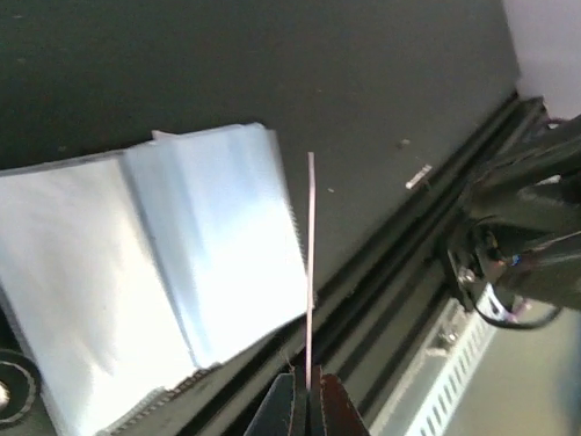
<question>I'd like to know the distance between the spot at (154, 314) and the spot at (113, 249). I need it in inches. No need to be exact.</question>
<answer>1 inch</answer>
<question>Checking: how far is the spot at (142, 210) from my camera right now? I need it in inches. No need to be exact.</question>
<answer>7 inches</answer>
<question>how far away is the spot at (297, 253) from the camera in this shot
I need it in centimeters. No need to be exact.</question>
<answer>23 centimeters</answer>
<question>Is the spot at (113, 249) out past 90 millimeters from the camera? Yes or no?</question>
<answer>yes</answer>
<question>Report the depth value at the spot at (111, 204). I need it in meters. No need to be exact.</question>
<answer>0.17 meters</answer>
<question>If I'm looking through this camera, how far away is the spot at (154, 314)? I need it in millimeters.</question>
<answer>174 millimeters</answer>
